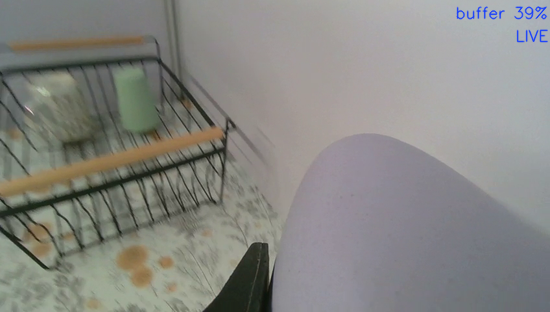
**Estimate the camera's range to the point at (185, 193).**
56.8 cm

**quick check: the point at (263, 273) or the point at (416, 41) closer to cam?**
the point at (263, 273)

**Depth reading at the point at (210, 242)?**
48.6 cm

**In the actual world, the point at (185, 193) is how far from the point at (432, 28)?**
49.9 cm

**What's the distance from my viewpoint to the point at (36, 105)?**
54.2 cm

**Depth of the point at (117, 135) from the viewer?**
68.5 cm

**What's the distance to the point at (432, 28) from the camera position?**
21.5 cm

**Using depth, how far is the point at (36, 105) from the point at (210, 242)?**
44.0 cm

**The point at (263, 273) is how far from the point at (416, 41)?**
23.5 cm

